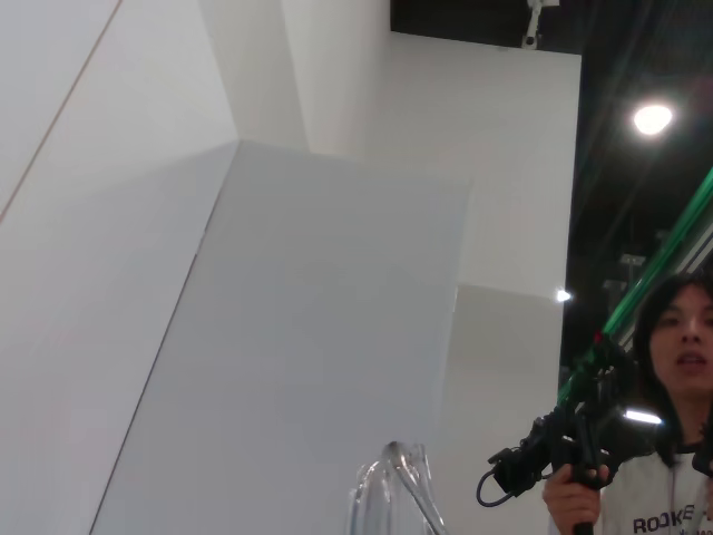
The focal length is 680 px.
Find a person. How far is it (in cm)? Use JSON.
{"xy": [679, 369], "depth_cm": 109.7}
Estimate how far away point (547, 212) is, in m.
2.32
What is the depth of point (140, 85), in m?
0.79
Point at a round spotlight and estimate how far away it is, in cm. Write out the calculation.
Location: (654, 116)
Edge pixels: (653, 103), (653, 136)
Size in the image = 136 − 103 = 33 px
Actual size ≈ 17.5 cm
Distance from the camera = focal length × actual size / size in the image = 680 × 17.5 / 33 = 360.6 cm
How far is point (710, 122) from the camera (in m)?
3.56
